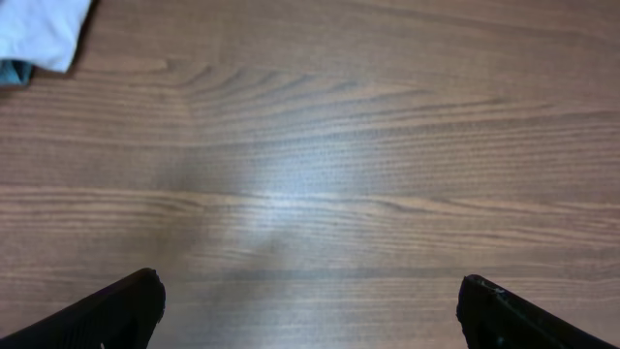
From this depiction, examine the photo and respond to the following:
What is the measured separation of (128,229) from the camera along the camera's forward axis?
270 mm

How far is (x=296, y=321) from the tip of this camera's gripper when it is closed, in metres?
0.222

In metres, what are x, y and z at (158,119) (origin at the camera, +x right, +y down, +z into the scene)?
(-0.139, -0.051, 0.285)

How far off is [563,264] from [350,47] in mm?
348

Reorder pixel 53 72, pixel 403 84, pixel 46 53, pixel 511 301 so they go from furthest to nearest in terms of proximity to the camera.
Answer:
1. pixel 403 84
2. pixel 53 72
3. pixel 46 53
4. pixel 511 301

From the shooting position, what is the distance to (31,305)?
0.819 ft

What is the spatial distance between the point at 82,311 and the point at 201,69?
0.271 m

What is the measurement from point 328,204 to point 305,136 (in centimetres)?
7.1

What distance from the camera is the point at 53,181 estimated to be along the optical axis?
26.2cm

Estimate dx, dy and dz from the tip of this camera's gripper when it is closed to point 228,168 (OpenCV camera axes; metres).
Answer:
(-0.076, -0.040, 0.198)

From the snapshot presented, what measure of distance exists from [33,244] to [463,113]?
430 millimetres

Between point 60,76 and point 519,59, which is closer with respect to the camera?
point 60,76

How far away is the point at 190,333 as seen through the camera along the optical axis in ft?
0.892

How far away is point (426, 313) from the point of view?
12.57 inches

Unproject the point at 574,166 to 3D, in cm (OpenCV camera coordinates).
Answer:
(32.1, -1.1, 37.9)

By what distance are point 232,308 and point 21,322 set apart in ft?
0.533

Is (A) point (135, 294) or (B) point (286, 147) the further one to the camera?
(B) point (286, 147)

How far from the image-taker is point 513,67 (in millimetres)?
375

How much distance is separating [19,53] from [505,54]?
472 mm

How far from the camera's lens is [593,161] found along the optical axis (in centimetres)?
38.6

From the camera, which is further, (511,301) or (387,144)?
(387,144)

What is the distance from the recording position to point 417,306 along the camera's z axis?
1.043 feet

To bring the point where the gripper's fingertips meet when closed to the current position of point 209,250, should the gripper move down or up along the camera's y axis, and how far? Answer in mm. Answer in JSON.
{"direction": "down", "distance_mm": 34}

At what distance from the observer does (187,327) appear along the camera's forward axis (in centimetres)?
27.2

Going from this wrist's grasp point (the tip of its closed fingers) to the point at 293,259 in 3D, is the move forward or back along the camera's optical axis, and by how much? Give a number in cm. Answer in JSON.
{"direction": "forward", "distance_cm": 20.2}

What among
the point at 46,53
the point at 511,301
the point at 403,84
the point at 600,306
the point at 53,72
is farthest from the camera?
the point at 600,306

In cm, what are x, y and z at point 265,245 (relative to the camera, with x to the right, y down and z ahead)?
(-4.2, 6.5, 29.3)
